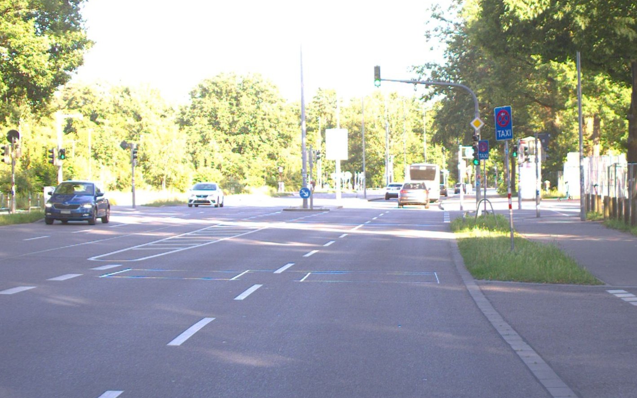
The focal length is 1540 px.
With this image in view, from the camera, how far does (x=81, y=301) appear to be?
19.0 m

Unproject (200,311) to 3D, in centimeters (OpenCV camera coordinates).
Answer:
(-139, 132, 1812)

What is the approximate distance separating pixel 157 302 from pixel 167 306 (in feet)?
2.32

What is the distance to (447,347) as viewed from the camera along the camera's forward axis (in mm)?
14531

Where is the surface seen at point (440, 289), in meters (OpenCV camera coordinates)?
(1.80, 1.31, 22.60)

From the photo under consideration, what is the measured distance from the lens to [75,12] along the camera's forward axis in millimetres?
59211

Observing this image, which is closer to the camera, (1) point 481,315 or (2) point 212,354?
(2) point 212,354

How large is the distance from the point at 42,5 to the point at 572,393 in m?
48.8

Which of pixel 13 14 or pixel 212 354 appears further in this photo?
pixel 13 14

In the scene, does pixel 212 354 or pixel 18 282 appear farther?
pixel 18 282

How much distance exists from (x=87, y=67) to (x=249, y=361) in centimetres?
4683

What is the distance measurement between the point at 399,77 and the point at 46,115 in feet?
45.9

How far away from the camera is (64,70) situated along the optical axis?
57361 mm

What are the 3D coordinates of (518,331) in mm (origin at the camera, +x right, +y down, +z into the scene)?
(2078, 1369, 15997)

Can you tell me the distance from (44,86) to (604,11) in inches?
1207

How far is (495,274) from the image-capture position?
25.5 m

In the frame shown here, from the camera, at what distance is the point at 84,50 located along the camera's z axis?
196ft

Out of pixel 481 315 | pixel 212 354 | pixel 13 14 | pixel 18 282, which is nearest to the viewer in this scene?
pixel 212 354

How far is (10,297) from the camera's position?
780 inches

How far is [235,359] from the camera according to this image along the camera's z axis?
1326 centimetres

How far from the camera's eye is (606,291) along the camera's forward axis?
21555mm

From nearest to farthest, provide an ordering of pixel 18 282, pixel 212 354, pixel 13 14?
1. pixel 212 354
2. pixel 18 282
3. pixel 13 14

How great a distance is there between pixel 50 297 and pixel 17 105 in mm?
43761
